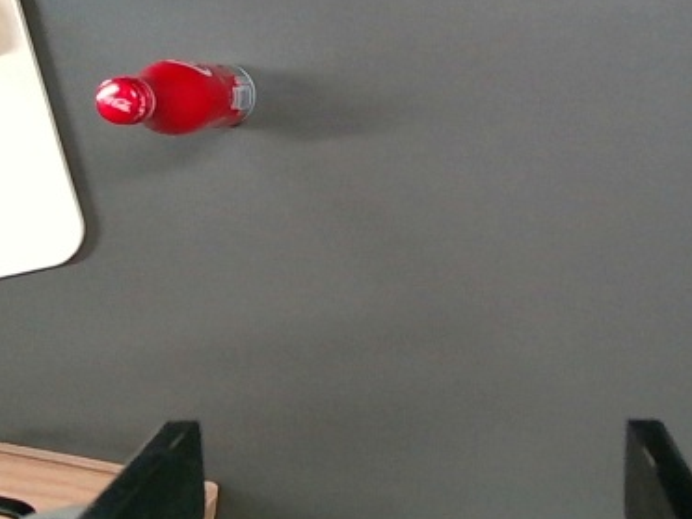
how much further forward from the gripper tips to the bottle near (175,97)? 32.3 cm
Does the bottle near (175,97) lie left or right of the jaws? left
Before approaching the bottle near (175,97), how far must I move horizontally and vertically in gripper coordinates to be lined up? left: 17.2 cm, up: 7.1 cm
